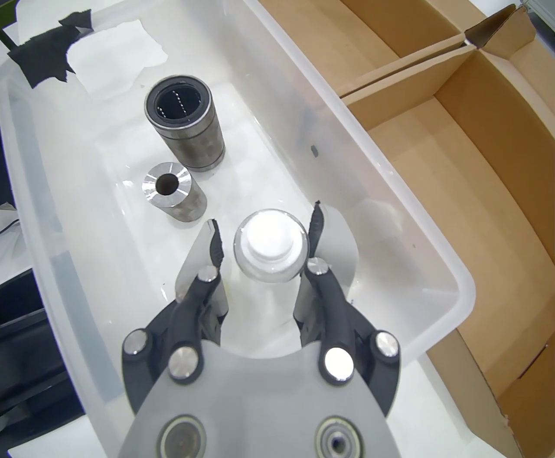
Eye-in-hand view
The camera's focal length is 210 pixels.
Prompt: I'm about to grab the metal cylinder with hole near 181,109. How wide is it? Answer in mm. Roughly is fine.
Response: Looks like 48 millimetres.

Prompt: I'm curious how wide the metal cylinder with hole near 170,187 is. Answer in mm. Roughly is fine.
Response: Just about 35 millimetres.

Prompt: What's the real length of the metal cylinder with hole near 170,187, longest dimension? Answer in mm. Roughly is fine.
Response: Looks like 56 millimetres.

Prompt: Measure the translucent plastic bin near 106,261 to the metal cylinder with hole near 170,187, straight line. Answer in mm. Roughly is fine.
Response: Roughly 78 millimetres.

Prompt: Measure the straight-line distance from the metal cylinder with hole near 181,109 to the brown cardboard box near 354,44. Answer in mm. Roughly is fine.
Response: Close to 244 millimetres.

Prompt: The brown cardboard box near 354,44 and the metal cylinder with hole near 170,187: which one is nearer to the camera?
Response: Going with the metal cylinder with hole.

